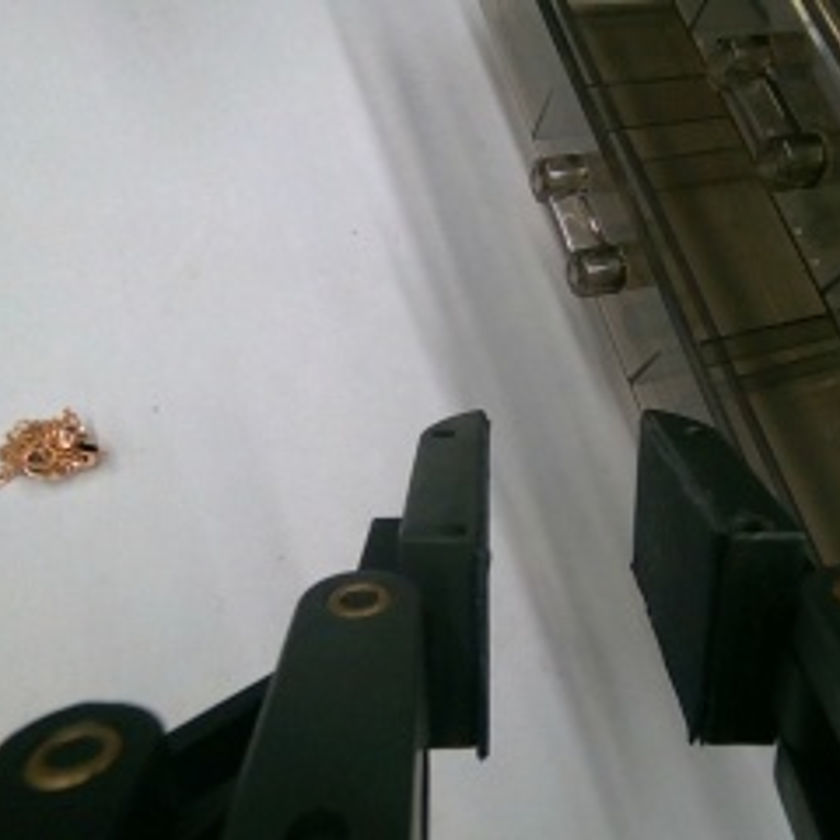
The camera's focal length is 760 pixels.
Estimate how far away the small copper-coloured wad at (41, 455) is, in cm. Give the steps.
Physical span ≈ 1.4 cm
Edge pixels: (33, 422), (47, 476)
Apparent span = √((47 − 33)² + (476 − 422)²) = 56 px
Distance = focal length × physical span / apparent span = 760 × 1.4 / 56 = 19.0 cm
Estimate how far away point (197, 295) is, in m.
0.206
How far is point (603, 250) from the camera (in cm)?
17.6
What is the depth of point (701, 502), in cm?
7.9
